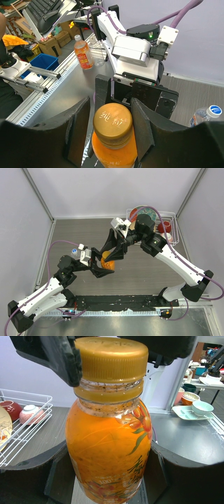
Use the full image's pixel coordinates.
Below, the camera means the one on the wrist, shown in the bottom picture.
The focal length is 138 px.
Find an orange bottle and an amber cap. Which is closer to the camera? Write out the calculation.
Orange bottle: at (108, 451), depth ~ 7.7 cm
Amber cap: at (111, 358), depth ~ 5.5 cm
Depths: 5.5 < 7.7
Answer: amber cap
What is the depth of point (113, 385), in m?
0.063
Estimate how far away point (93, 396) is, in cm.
6.6
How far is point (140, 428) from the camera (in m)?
0.081
